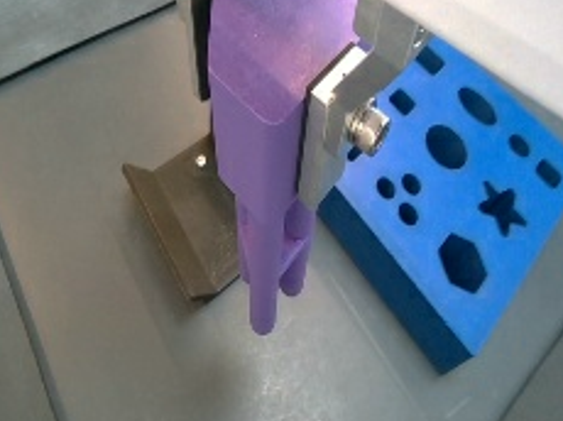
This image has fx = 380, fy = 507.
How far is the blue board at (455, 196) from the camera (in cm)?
38.3
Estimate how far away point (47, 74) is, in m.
0.438
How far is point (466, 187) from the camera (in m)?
0.363
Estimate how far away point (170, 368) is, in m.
0.323
